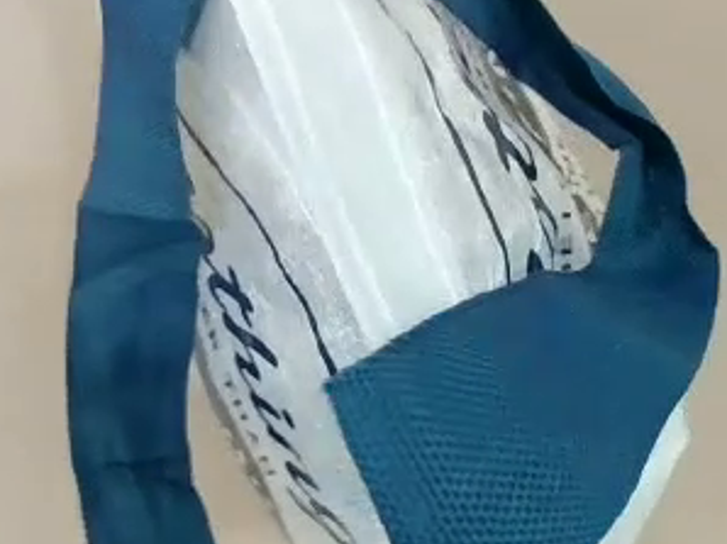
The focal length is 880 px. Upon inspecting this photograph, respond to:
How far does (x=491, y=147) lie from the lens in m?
0.14

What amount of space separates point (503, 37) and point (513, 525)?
82mm

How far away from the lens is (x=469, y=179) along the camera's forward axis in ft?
0.45

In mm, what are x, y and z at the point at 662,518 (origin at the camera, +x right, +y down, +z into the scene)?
(193, 159, 531)

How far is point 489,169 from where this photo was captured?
0.459 ft

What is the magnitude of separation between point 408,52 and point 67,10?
0.39m

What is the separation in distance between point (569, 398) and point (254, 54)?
70mm

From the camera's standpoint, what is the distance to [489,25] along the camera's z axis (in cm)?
14.8

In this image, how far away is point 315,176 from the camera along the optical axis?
13.1 centimetres

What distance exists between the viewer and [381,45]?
135mm

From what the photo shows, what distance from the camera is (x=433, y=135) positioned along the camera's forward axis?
13.6cm

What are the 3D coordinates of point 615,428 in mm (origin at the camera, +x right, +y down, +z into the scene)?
(38, 24, 129)

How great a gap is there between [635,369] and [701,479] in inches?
17.77

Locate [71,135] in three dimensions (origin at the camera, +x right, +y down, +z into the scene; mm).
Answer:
(-162, -78, 470)

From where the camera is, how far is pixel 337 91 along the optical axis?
0.13 meters

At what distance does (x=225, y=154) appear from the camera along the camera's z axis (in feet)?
0.45
